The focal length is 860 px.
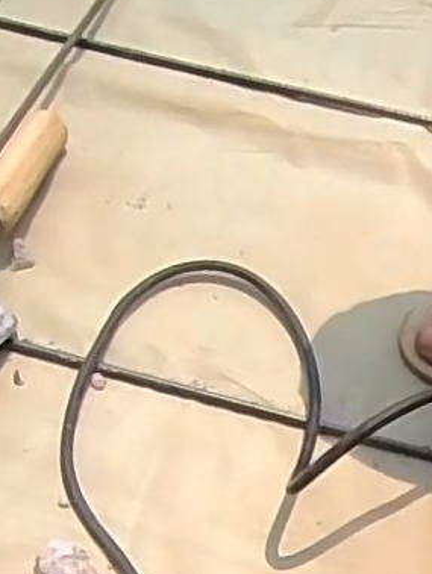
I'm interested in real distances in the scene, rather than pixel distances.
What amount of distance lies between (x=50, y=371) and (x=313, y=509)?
7.37 inches

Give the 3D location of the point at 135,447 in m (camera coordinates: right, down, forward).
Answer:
(-0.050, 0.100, 0.528)

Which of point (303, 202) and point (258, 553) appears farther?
point (303, 202)

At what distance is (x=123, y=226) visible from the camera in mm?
619

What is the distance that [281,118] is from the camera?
26.38 inches

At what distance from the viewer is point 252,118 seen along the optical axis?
0.667m

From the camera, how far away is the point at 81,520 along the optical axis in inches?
19.59

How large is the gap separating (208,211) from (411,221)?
145mm

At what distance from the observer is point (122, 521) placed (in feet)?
1.646

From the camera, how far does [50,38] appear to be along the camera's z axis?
2.301 feet

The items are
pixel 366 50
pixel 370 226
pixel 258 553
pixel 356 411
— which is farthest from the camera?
pixel 366 50

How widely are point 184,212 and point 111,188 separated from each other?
0.184 feet

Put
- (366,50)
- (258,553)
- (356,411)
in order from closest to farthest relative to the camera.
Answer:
(258,553), (356,411), (366,50)

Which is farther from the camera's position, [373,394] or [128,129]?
[128,129]

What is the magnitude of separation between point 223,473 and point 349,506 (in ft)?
0.260

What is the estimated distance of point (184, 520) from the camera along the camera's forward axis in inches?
19.87

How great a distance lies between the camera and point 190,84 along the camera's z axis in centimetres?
68.3

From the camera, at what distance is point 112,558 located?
0.488 m

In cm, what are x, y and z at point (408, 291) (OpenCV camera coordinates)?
(13.2, 0.4, 59.2)

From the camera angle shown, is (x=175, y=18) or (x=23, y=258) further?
(x=175, y=18)

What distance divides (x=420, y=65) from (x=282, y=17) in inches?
4.77

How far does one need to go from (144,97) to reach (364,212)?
0.190 m

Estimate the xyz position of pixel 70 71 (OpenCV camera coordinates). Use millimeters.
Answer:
(-111, -162, 674)
